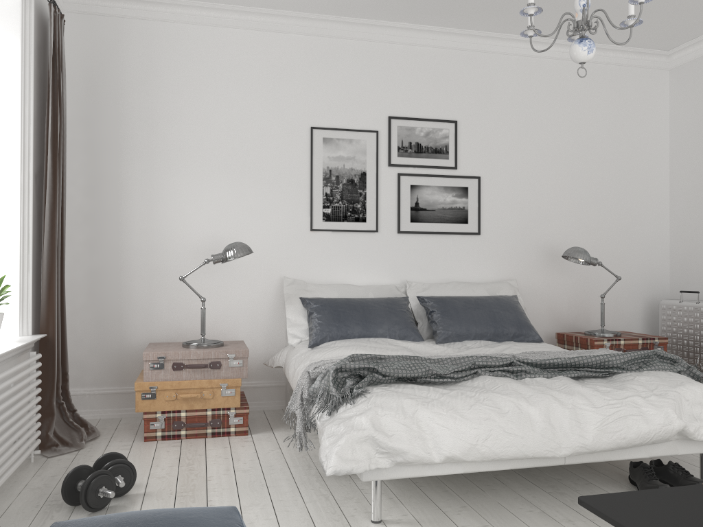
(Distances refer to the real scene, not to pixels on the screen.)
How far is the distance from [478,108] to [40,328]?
12.0ft

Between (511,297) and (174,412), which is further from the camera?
(511,297)

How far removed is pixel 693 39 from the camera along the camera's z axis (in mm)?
5149

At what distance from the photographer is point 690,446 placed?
9.33 feet

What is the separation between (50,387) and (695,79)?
218 inches

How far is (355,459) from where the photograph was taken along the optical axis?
234cm

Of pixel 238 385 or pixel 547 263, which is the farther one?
pixel 547 263

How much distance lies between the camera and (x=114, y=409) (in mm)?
4362

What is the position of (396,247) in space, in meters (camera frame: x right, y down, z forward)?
(0.36, -0.13, 4.90)

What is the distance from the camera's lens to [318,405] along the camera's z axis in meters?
2.92

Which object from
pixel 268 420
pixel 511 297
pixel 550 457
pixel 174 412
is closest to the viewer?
pixel 550 457

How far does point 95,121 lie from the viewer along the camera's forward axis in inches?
172

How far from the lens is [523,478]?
10.2 feet

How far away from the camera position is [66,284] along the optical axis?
170 inches

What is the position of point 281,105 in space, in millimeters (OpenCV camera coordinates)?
(-536, -1218, 4686)

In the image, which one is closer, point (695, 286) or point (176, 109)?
point (176, 109)

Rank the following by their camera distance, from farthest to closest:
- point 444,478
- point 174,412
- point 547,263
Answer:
point 547,263 > point 174,412 > point 444,478

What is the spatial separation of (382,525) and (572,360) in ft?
4.35

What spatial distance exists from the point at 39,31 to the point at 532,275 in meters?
4.05

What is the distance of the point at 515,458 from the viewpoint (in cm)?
254

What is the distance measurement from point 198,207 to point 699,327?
4.02 meters

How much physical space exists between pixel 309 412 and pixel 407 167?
2.52 m

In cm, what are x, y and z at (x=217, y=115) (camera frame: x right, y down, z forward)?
(-101, -111, 457)
